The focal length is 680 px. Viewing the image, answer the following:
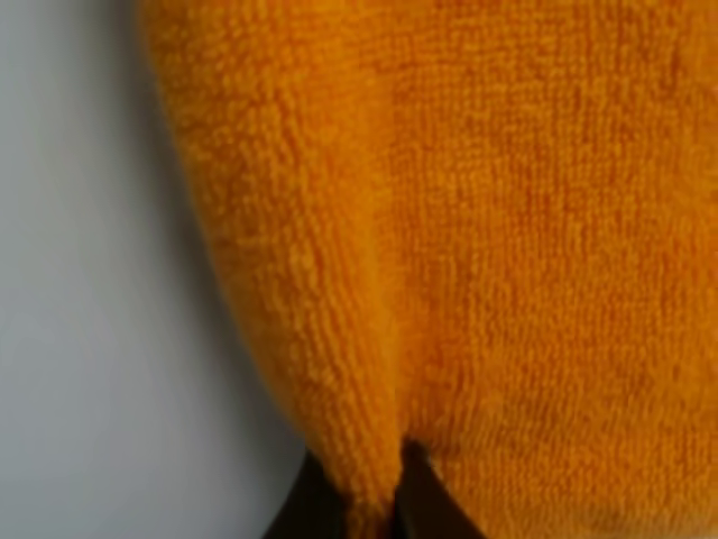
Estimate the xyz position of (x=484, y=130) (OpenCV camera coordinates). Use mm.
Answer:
(18, -20, 100)

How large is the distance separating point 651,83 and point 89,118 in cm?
7.9

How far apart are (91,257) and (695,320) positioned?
9.5 centimetres

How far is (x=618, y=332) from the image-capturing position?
112mm

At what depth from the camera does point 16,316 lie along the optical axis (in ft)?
0.34

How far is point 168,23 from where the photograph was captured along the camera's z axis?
0.09m

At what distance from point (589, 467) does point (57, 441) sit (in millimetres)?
90

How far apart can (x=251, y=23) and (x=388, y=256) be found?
1.50 inches

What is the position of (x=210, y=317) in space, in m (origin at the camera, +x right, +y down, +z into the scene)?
(-0.024, 0.007, 0.107)

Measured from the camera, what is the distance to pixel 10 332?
0.346 ft

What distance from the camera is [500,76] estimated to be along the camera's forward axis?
3.82 inches

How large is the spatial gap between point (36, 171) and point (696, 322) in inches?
4.06

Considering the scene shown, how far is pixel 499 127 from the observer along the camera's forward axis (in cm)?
10.0

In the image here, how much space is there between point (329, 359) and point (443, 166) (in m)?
0.03

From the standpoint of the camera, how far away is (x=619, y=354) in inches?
4.44

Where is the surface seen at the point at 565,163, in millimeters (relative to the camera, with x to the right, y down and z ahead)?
(30, -16, 102)

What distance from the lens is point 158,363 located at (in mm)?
109

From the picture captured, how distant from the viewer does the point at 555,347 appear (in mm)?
111
